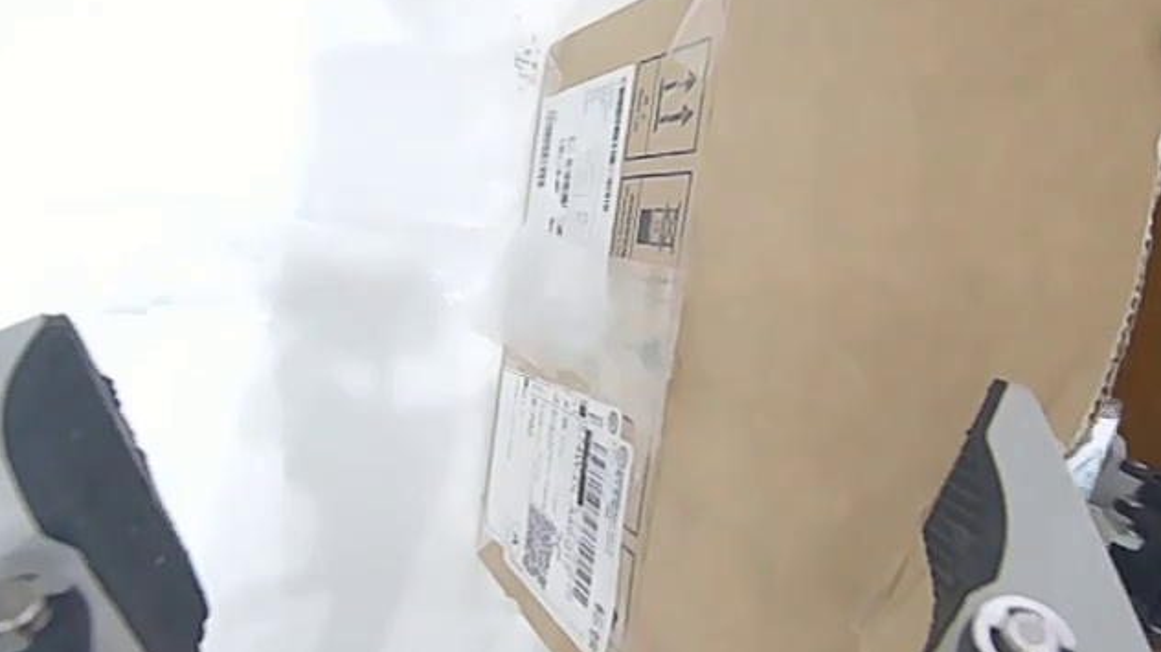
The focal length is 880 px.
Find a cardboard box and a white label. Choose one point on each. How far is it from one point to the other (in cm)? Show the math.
Cardboard box: at (1035, 87), depth: about 15.7 cm
White label: at (577, 160), depth: about 33.3 cm
Gap across the image: about 7.9 cm
Depth gap = 33.3 - 15.7 = 17.6 cm
Distance = sqrt(gap across the image^2 + depth gap^2) = sqrt(7.9^2 + 17.6^2) = 19.3 cm
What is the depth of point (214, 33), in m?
0.34
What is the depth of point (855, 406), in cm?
18.9
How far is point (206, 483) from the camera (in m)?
0.37
